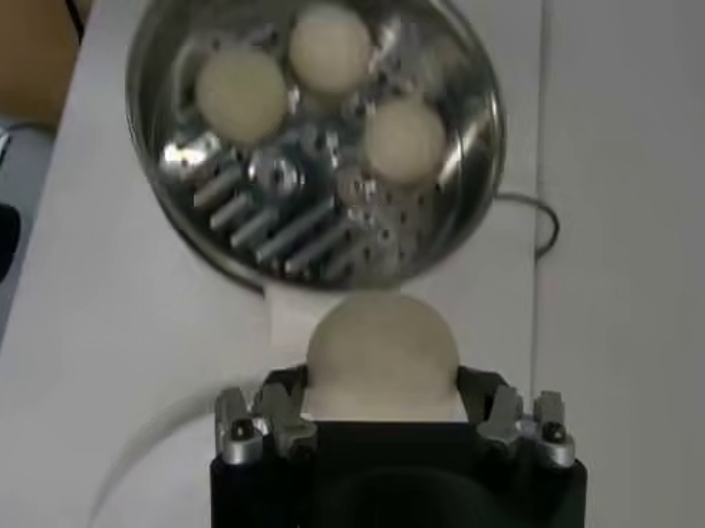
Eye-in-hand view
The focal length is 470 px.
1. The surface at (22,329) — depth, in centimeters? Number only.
47.3
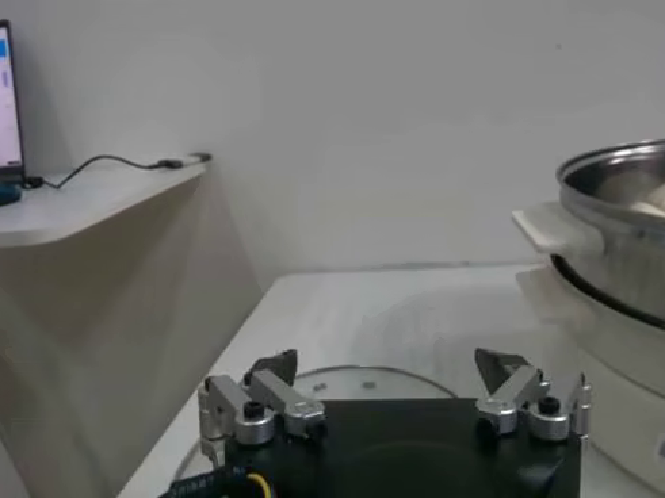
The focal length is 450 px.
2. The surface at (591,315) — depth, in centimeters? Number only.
31.1
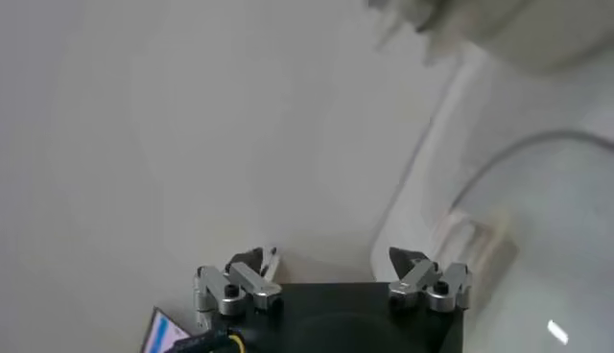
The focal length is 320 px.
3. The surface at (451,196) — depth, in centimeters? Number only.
46.6
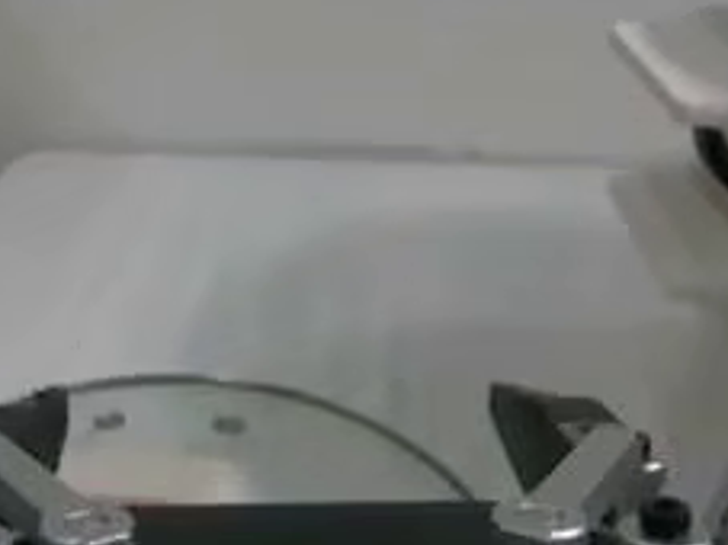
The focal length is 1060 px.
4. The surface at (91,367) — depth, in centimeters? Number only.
52.1
